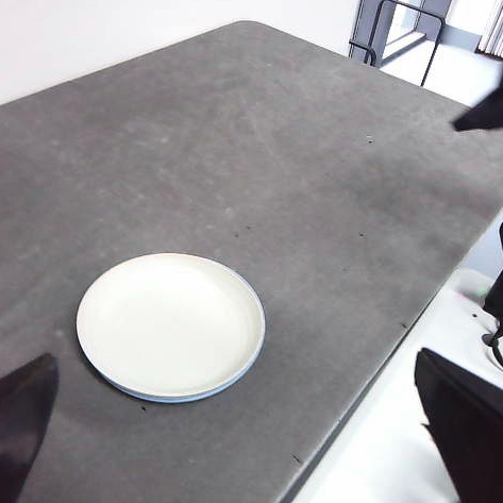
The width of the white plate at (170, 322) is 20.8 centimeters.
